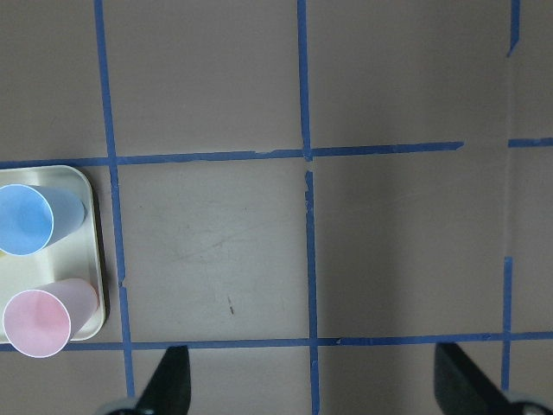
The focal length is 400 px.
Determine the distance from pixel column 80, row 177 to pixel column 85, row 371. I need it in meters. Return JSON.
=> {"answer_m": 0.254}
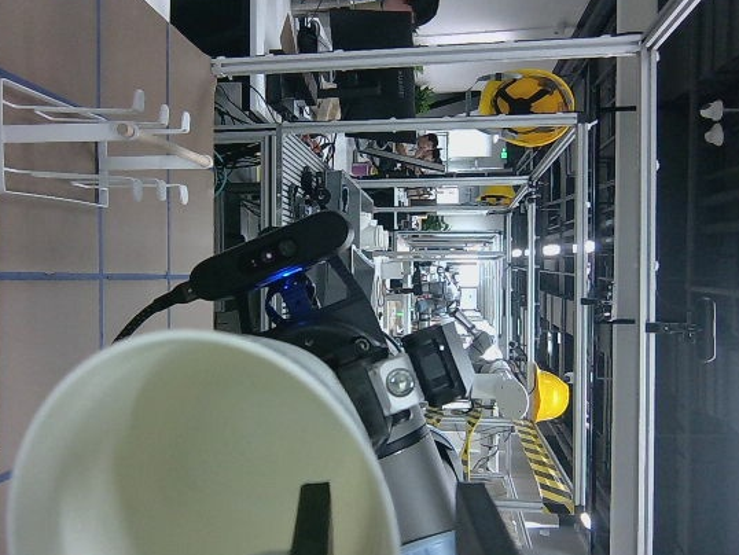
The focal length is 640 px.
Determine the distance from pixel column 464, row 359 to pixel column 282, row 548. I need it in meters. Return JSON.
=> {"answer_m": 0.093}
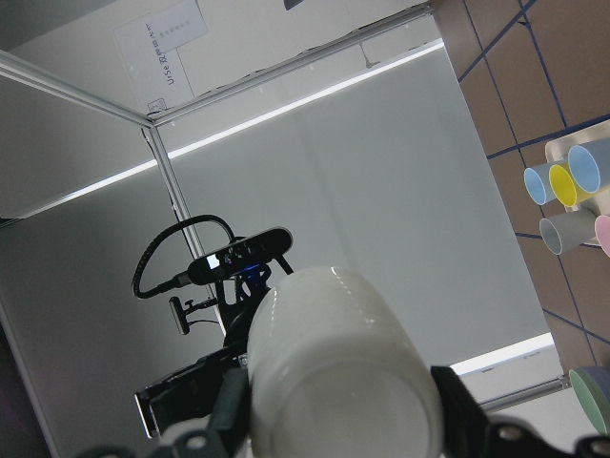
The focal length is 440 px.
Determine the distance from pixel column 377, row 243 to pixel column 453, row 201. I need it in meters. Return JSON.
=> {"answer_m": 0.460}
